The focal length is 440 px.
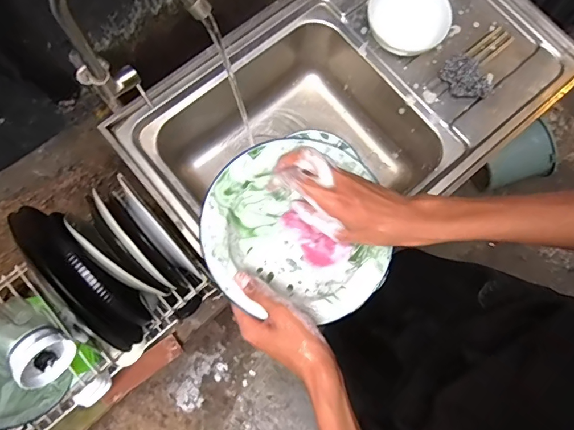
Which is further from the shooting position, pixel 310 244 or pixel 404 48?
pixel 404 48

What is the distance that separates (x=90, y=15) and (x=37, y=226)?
31.3 centimetres

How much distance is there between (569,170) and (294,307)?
141.8 cm

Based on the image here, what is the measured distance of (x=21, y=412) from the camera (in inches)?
25.58

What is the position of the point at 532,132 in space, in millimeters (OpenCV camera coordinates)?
(709, -240, 1278)

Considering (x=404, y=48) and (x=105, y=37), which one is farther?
(x=404, y=48)

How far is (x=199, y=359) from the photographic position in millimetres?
1343

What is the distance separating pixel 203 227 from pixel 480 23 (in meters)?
0.682

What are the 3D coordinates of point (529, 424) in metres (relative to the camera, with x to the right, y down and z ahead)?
(0.167, 0.145, 0.305)

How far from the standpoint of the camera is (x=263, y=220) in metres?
0.524

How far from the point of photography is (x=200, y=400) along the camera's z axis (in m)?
1.319

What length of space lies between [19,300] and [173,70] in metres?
0.471

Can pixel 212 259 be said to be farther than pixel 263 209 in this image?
No

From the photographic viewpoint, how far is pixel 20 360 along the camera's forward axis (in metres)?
0.658

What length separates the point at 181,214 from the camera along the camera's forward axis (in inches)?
28.44

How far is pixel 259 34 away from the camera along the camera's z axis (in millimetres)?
815

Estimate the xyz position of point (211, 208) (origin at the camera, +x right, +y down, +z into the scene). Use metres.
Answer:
(-0.085, -0.007, 0.498)

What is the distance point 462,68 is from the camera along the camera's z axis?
773 millimetres

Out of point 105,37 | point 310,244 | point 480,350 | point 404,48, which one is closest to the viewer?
point 480,350

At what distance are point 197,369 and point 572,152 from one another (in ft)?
4.701

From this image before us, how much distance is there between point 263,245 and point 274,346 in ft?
0.398

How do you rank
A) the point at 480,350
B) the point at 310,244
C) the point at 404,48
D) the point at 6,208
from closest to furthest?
the point at 480,350, the point at 310,244, the point at 404,48, the point at 6,208

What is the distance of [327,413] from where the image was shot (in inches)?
16.05
